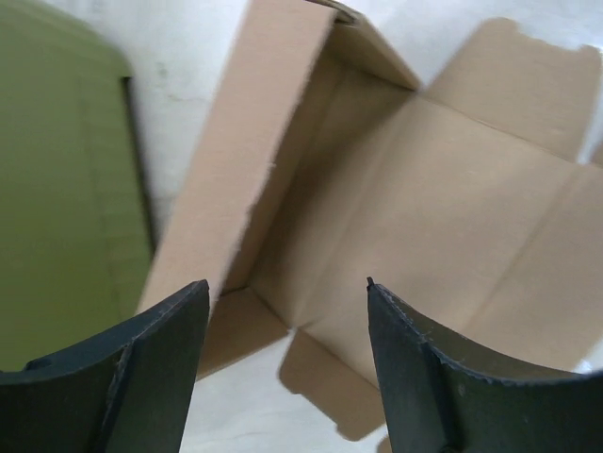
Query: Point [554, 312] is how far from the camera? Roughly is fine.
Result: Depth: 19 cm.
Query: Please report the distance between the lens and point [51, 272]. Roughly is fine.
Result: Its depth is about 22 cm.
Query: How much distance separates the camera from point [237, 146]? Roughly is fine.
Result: Maybe 15 cm.
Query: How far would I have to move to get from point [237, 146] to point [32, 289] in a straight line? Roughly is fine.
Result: The distance is about 15 cm.
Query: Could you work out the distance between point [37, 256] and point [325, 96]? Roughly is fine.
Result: It comes to 20 cm.
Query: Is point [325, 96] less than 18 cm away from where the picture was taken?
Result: no
